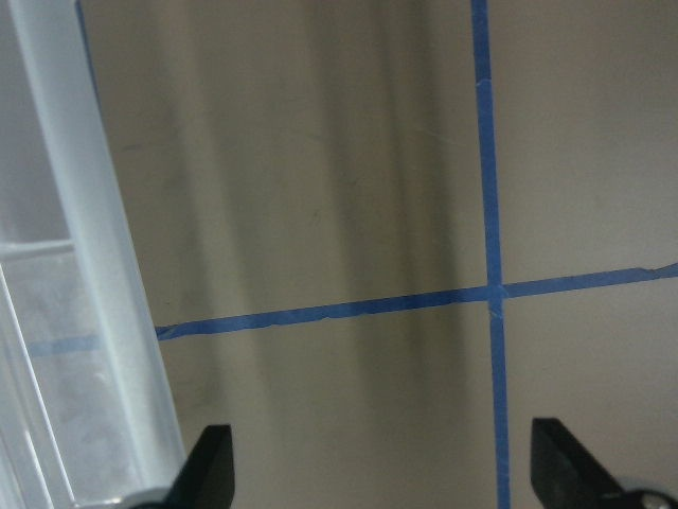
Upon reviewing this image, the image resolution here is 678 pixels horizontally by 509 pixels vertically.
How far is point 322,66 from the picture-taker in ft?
0.975

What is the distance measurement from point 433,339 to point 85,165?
9.85 inches

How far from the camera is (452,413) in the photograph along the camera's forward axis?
1.154 feet

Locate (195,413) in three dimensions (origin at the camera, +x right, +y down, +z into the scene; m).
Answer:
(-0.101, 0.109, 0.340)

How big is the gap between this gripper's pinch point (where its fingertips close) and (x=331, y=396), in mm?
189

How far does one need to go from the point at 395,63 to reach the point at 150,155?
0.524 feet

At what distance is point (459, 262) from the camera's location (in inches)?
12.92

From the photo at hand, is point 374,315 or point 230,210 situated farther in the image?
point 374,315

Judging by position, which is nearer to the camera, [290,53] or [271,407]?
[290,53]

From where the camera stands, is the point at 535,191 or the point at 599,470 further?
the point at 535,191

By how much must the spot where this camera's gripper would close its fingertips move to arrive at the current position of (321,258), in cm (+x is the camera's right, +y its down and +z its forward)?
(-2.5, -5.5, 16.2)

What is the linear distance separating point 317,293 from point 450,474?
0.170m

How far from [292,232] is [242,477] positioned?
18.2 cm

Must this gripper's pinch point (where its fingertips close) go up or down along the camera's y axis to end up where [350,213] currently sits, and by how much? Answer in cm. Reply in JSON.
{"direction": "up", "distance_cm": 8.4}

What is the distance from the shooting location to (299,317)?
0.330 metres

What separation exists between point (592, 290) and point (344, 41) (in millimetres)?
232

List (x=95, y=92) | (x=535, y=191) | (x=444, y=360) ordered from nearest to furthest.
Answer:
1. (x=95, y=92)
2. (x=535, y=191)
3. (x=444, y=360)

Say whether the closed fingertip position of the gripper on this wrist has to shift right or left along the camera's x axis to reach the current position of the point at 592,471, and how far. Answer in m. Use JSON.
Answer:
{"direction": "right", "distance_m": 0.046}

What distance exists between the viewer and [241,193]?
31.1 centimetres

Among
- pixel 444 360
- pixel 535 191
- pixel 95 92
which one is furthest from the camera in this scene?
pixel 444 360

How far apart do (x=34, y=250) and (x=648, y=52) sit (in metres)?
0.405

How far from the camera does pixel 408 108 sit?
30.5 cm

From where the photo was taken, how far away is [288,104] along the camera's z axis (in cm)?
30.1

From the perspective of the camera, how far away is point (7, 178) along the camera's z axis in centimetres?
30.0

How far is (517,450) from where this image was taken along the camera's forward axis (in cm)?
36.1

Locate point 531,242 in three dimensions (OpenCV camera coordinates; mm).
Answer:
(126, -8, 328)

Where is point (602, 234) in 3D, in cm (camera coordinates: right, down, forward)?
(17.4, -1.3, 32.9)
